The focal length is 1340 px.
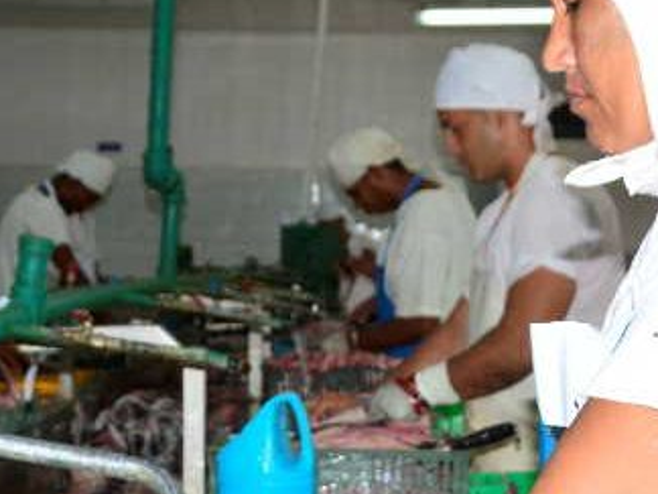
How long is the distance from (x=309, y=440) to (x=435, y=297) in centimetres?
414

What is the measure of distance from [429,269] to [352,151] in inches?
44.6

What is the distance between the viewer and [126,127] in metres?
13.9

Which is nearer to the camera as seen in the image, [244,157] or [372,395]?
[372,395]

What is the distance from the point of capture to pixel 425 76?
13.9m

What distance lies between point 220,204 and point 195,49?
157cm

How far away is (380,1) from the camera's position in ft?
39.6

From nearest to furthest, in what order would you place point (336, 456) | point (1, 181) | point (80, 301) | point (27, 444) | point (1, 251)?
1. point (27, 444)
2. point (336, 456)
3. point (80, 301)
4. point (1, 251)
5. point (1, 181)

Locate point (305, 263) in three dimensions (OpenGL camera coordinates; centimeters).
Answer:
(-19, -14, -1101)

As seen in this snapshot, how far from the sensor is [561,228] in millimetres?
4749

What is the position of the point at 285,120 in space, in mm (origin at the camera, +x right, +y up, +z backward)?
(-447, 1283, -13899)

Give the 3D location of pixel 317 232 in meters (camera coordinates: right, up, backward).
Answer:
(-0.09, 0.11, -11.07)

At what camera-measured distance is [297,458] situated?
10.2 ft

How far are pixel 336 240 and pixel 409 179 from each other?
3.43m

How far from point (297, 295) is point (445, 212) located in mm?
1089

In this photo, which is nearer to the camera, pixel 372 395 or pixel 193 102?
pixel 372 395

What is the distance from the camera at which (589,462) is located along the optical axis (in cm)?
130

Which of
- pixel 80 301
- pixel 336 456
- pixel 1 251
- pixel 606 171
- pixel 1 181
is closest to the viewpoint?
pixel 606 171

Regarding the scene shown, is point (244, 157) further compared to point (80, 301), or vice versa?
point (244, 157)

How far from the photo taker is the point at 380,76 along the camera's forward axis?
45.7 feet

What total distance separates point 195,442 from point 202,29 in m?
10.3

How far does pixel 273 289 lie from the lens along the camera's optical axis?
8435 mm

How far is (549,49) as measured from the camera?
1.69 metres
